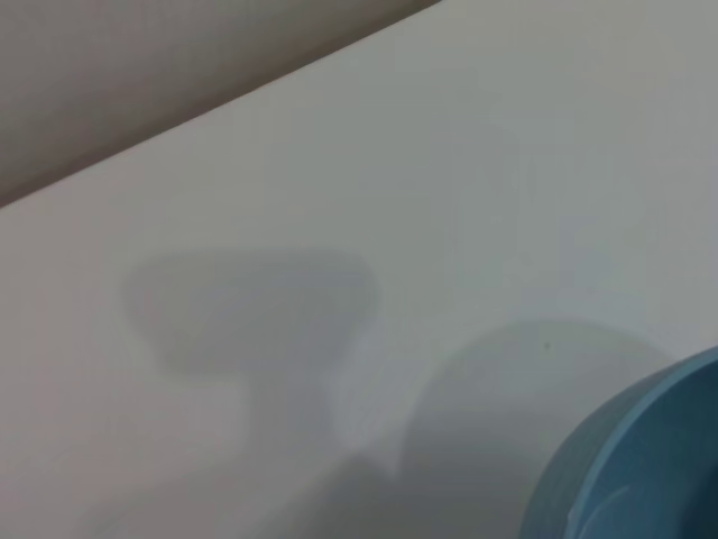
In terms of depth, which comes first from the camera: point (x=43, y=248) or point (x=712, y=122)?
point (x=43, y=248)
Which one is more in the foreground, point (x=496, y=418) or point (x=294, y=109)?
point (x=496, y=418)
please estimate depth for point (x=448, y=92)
13.5 in
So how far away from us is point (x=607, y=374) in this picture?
11.3 in
